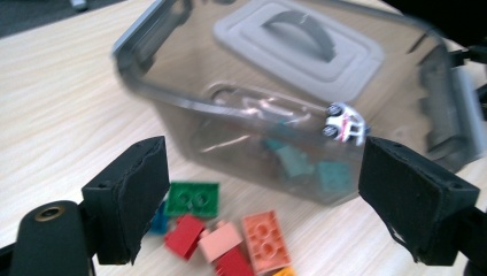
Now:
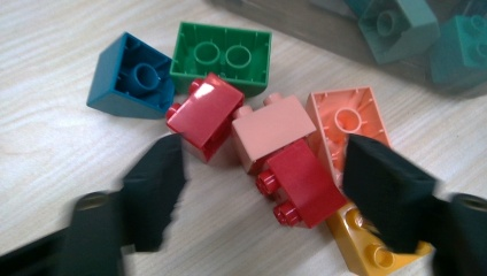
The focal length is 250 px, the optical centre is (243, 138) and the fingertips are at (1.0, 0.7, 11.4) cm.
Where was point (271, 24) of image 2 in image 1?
[221, 169]
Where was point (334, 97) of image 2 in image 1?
[256, 216]
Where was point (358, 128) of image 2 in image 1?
[269, 233]
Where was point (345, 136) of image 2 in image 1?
[262, 239]
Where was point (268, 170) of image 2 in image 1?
[219, 265]
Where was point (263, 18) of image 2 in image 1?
[217, 166]
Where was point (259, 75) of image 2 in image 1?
[213, 208]
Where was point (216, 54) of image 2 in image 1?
[189, 198]
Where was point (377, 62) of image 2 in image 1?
[283, 188]
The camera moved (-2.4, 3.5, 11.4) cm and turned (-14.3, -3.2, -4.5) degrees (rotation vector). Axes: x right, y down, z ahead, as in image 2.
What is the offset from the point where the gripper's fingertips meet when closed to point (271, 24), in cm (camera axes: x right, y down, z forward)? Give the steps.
Match in image 1: (221, 169)
Lens distortion: small
Corrected for the turn = (221, 169) rotated by (14.3, 3.2, 4.5) degrees = (235, 105)
Shift in y = 105 - 24 = 81 px
Pixels from centre = 105 - 138 = -33 px
Depth = (focal length * move down - pixels from centre * move ahead) / shift = (250 * 3.5 - (-33) * 11.4) / 81 = (875 - (-376.2)) / 81 = 1251.2 / 81 = 15.4 cm
Right of the camera = (x - centre x) * depth / focal length = (271 - 243) * 15.4 / 250 = 1.7 cm
Down from the camera = (y - centre y) * depth / focal length = (24 - 138) * 15.4 / 250 = -7.0 cm
Offset = (right, down, depth) - fingertips = (1.7, -7.0, 15.4) - (1.0, 0.7, 11.4) = (0.7, -7.7, 4.0) cm
Between the fingers? no
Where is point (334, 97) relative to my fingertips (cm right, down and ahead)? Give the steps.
Match in image 1: (256, 216)
Lens distortion: small
Corrected for the turn = (256, 216) rotated by (14.3, 3.2, 4.5) degrees = (266, 153)
Shift in x = 266 - 334 = -68 px
Pixels from centre = 266 - 243 = 23 px
Depth = (focal length * move right - pixels from centre * move ahead) / shift = (250 * (-2.4) - 23 * 11.4) / (-68) = (-600 - 262.2) / (-68) = -862.2 / (-68) = 12.7 cm
Right of the camera = (x - centre x) * depth / focal length = (334 - 243) * 12.7 / 250 = 4.6 cm
Down from the camera = (y - centre y) * depth / focal length = (97 - 138) * 12.7 / 250 = -2.1 cm
Offset = (right, down, depth) - fingertips = (4.6, -2.1, 12.7) - (1.0, 0.7, 11.4) = (3.6, -2.8, 1.3) cm
Between the fingers? no
